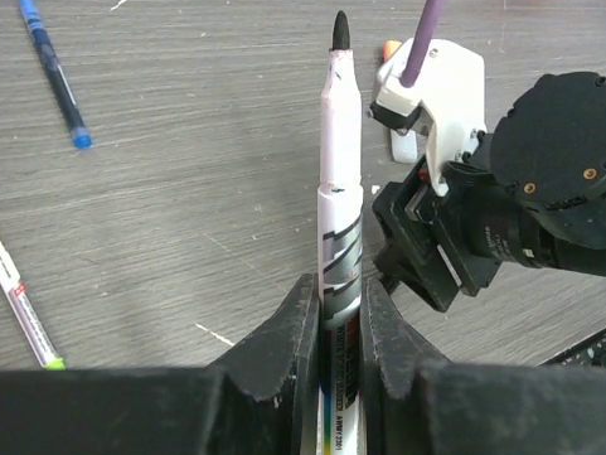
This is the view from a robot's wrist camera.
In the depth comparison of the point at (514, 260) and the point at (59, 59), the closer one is the point at (514, 260).
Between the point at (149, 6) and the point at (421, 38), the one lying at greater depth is the point at (149, 6).
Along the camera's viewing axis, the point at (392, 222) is 27.8 centimeters out.
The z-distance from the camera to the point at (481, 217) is 27.1 centimeters.
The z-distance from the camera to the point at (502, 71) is 52.7 centimeters.
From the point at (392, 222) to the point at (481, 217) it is 5.0 centimeters.
